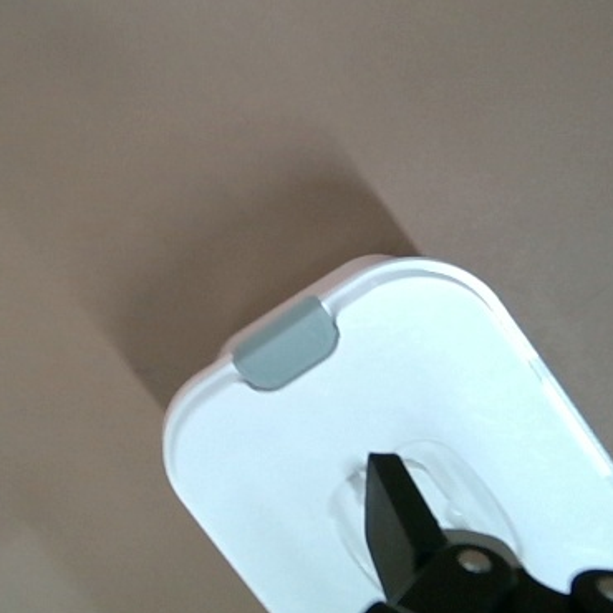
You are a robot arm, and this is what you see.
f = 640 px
Query: how far sideways is the lid from the tool tip
[cm] Format: JSON Count right as positive.
Result: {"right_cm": 12.1}
